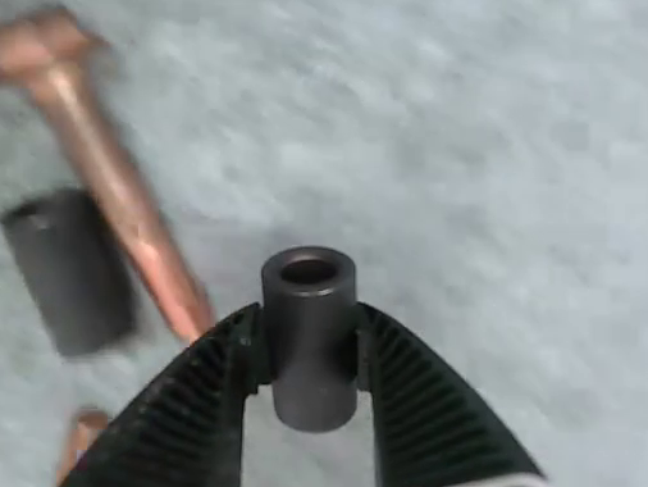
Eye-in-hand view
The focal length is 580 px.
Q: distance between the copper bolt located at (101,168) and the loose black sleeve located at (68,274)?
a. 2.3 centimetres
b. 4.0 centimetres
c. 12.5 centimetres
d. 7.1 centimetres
a
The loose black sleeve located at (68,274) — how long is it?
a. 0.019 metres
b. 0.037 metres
b
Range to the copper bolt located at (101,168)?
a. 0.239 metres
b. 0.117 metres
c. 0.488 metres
b
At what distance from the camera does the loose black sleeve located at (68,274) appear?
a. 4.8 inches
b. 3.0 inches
a
